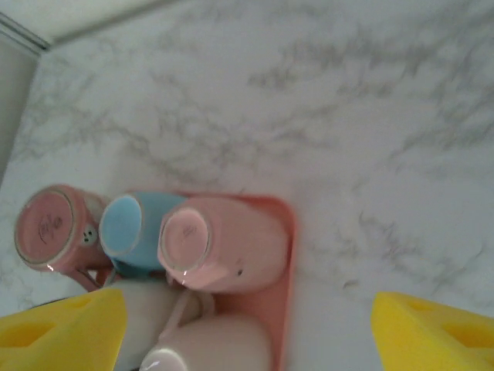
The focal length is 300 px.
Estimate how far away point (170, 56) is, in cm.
46.2
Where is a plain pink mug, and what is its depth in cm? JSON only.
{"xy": [220, 239], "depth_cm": 21.4}
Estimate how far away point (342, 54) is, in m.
0.328
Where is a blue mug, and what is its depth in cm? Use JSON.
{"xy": [131, 228], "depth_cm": 26.3}
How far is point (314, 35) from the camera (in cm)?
35.1
